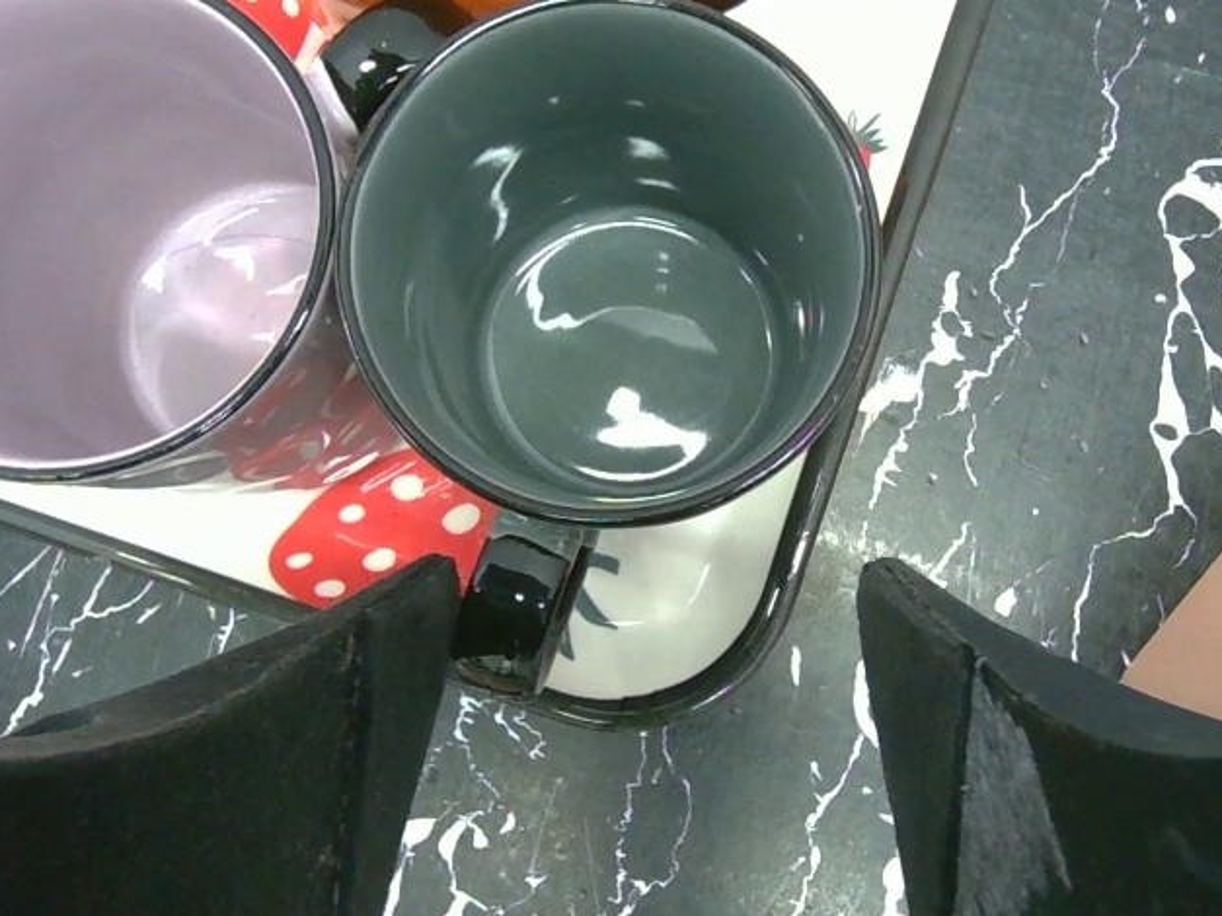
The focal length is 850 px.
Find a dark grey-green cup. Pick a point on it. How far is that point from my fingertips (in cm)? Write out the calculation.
Where the fingertips would meet: pixel (652, 577), depth ≈ 14.9 cm
Dark grey-green cup: pixel (612, 219), depth ≈ 16.4 cm
Ahead = object depth - fingertip depth = 16.4 - 14.9 = 1.5 cm
Right of the fingertips ≈ -0.9 cm
Down from the fingertips ≈ -6.7 cm
Total distance = sqrt(ahead^2 + right^2 + down^2) = sqrt(1.5^2 + (-0.9)^2 + (-6.7)^2) = 6.9 cm
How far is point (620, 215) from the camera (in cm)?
16.4
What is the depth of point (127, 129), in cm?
17.4
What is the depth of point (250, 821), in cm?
7.9
